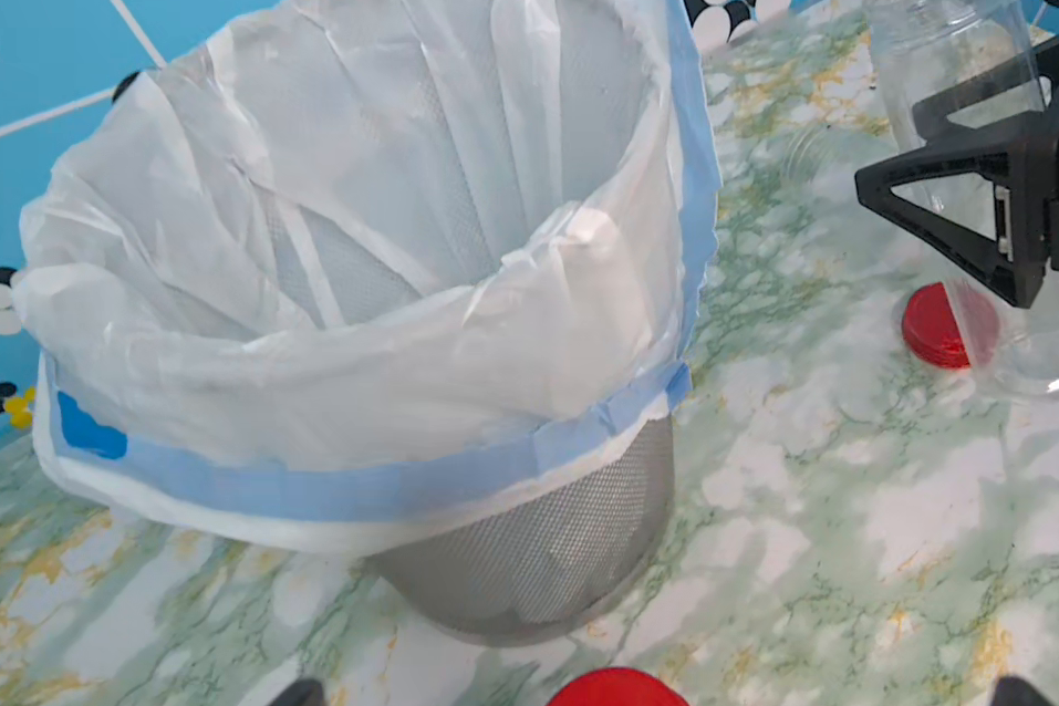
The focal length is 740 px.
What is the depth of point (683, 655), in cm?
41.0
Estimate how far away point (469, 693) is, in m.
0.41
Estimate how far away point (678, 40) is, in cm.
35.9
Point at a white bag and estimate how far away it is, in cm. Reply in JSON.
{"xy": [365, 251], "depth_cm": 43.1}
